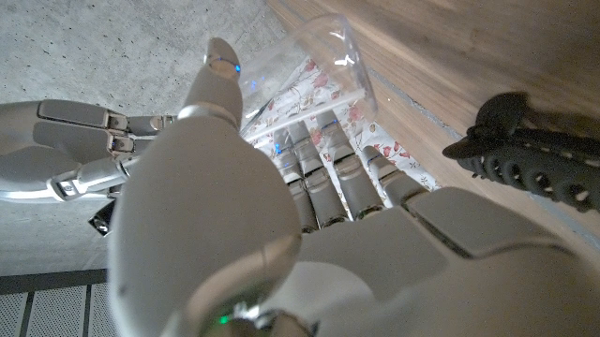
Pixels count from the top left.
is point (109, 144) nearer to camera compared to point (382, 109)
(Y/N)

Y

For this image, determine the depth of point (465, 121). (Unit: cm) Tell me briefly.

Around 19.3 cm.

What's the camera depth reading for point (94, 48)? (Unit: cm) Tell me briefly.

About 56.9 cm from the camera.

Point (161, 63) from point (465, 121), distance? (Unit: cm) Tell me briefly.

Roughly 79.8 cm.

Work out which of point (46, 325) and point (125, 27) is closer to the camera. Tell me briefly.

point (125, 27)

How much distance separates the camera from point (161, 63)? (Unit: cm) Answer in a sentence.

Point (161, 63) sits about 66.2 cm away.

